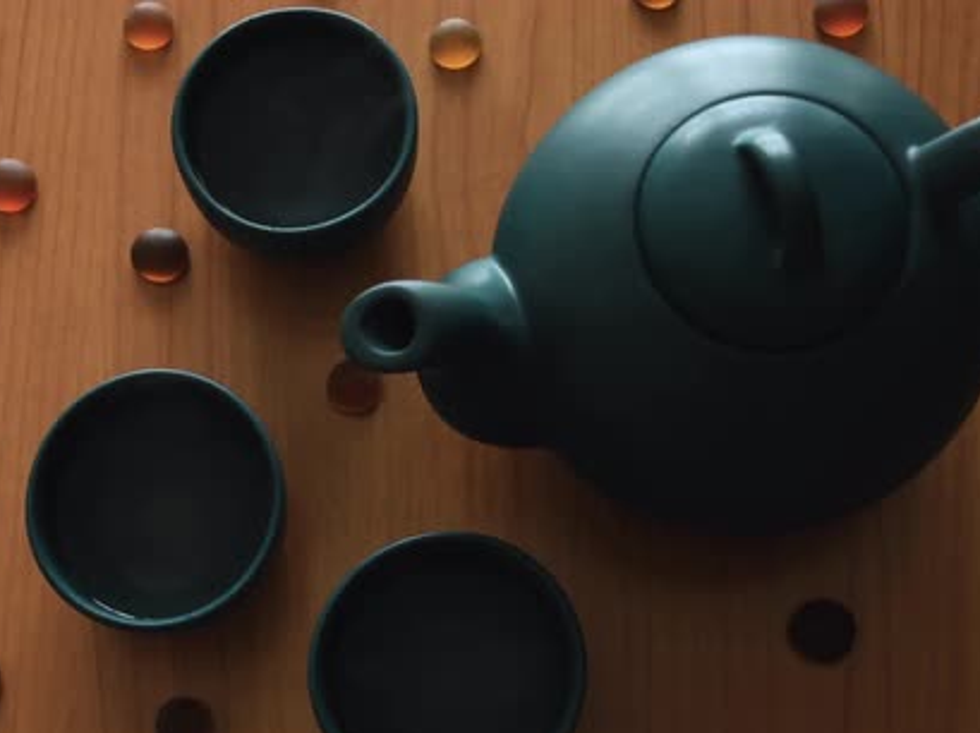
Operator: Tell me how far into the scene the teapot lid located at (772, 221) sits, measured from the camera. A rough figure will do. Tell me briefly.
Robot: The teapot lid located at (772, 221) sits about 517 mm away.
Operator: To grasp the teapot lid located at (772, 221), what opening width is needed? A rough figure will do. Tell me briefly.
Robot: About 64 mm.
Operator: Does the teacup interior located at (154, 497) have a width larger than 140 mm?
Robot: no
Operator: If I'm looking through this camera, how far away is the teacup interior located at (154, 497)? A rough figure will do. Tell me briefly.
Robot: Somewhere near 622 mm.
